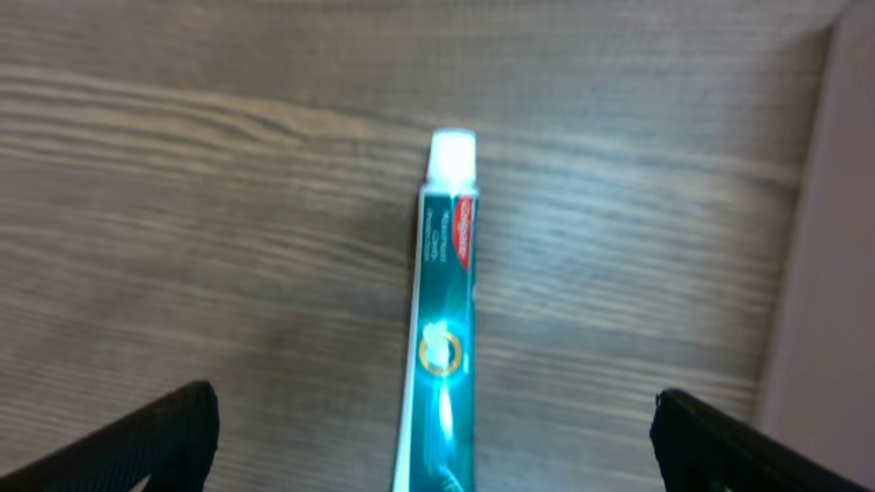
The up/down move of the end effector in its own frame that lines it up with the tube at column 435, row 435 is 2.0 inches down.
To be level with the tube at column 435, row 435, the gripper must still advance 1.4 inches.
